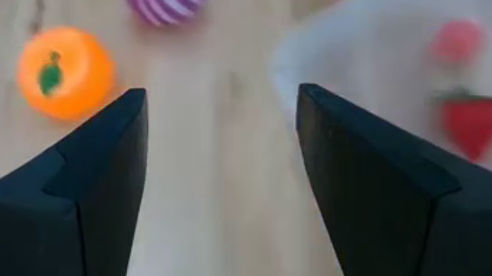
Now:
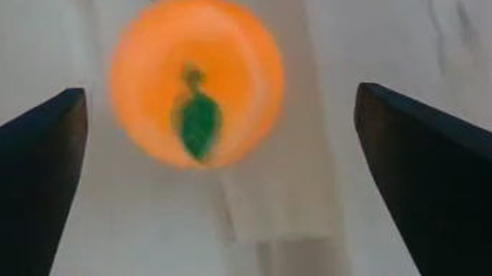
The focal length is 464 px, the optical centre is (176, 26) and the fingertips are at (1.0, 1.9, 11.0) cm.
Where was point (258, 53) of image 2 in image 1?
[90, 54]
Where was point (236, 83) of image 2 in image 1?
[73, 63]
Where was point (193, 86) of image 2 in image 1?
[53, 60]
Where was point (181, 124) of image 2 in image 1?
[42, 77]
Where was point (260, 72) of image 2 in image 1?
[87, 62]
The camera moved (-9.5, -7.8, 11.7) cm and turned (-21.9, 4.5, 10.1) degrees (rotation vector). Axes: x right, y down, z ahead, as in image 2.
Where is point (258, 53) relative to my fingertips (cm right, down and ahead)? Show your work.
In image 1: (90, 54)
Lens distortion: small
Without the rotation = (90, 54) rotated by (21.9, -4.5, -10.1) degrees = (37, -109)
Parallax in x = 37 - 258 = -221 px
Pixels from centre = 37 - 176 = -139 px
Depth = (focal length × move right - pixels from centre × move ahead) / parallax = (464 × (-9.5) - (-139) × 11.7) / (-221) = (-4408 - (-1626.3)) / (-221) = -2781.7 / (-221) = 12.6 cm
Right of the camera = (x - centre x) × depth / focal length = (258 - 176) × 12.6 / 464 = 2.2 cm
Down from the camera = (y - centre y) × depth / focal length = (53 - 26) × 12.6 / 464 = 0.7 cm
From the fingertips = (right, down, depth) - fingertips = (2.2, 0.7, 12.6) - (1.0, 1.9, 11.0) = (1.2, -1.2, 1.6) cm
Would the fingertips close on that exact spot? no
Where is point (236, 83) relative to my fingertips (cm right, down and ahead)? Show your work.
In image 1: (73, 63)
Lens distortion: small
Without the rotation = (73, 63) rotated by (21.9, -4.5, -10.1) degrees = (22, -97)
Parallax in x = 22 - 236 = -214 px
Pixels from centre = 22 - 176 = -154 px
Depth = (focal length × move right - pixels from centre × move ahead) / parallax = (464 × (-9.5) - (-154) × 11.7) / (-214) = (-4408 - (-1801.8)) / (-214) = -2606.2 / (-214) = 12.2 cm
Right of the camera = (x - centre x) × depth / focal length = (236 - 176) × 12.2 / 464 = 1.6 cm
Down from the camera = (y - centre y) × depth / focal length = (83 - 26) × 12.2 / 464 = 1.5 cm
From the fingertips = (right, down, depth) - fingertips = (1.6, 1.5, 12.2) - (1.0, 1.9, 11.0) = (0.6, -0.4, 1.2) cm
Would the fingertips close on that exact spot? maybe
